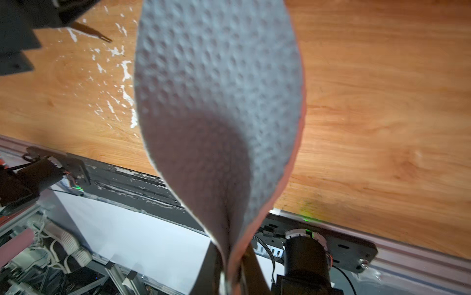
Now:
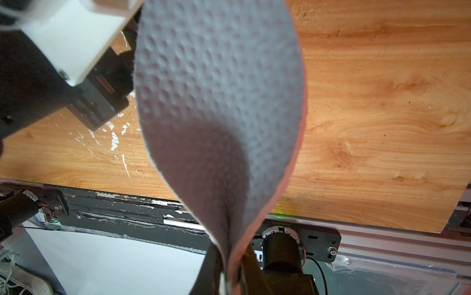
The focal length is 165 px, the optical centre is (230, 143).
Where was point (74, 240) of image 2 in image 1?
[96, 207]
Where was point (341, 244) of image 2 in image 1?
[375, 258]
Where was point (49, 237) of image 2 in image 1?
[74, 200]
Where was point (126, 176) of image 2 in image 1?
[145, 156]
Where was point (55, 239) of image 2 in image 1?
[79, 203]
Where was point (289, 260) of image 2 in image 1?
[315, 269]
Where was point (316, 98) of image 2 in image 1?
[390, 91]
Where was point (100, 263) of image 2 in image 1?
[120, 230]
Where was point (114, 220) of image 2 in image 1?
[133, 196]
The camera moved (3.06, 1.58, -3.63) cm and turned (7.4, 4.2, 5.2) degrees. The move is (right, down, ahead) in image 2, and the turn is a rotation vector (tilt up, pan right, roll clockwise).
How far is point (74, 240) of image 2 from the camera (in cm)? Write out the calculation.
Same point in image 1: (96, 207)
Lens distortion: small, but non-square pixels can throw off triangulation
Estimated depth ≈ 46.1 cm
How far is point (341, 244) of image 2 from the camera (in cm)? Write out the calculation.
Same point in image 1: (375, 258)
Lens distortion: small, but non-square pixels can throw off triangulation
Estimated depth ≈ 28.2 cm
